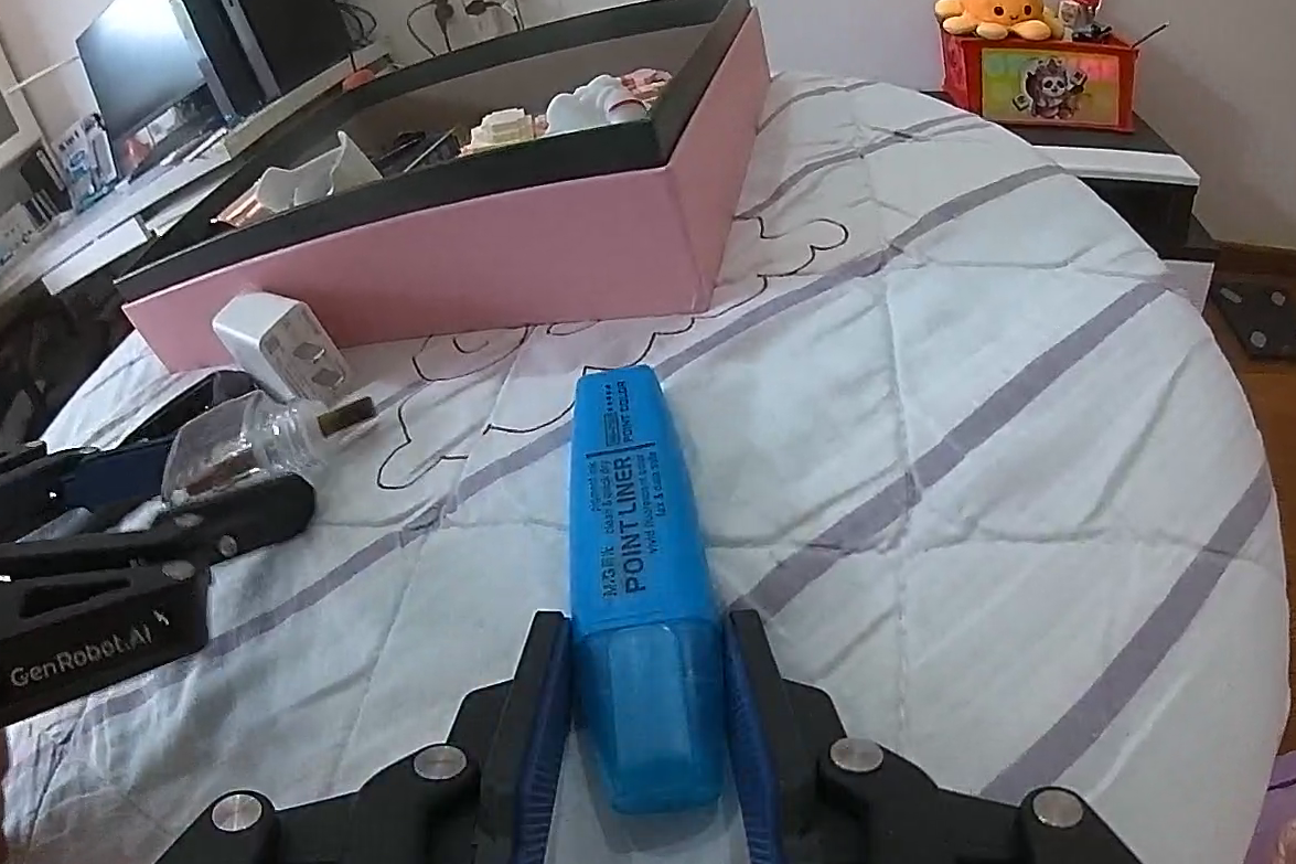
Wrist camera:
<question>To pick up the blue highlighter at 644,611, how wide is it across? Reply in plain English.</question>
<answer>24 millimetres or so.</answer>
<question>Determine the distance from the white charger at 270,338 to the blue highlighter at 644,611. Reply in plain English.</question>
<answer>Just about 159 millimetres.</answer>
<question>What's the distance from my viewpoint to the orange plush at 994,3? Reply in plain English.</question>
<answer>Close to 763 millimetres.</answer>
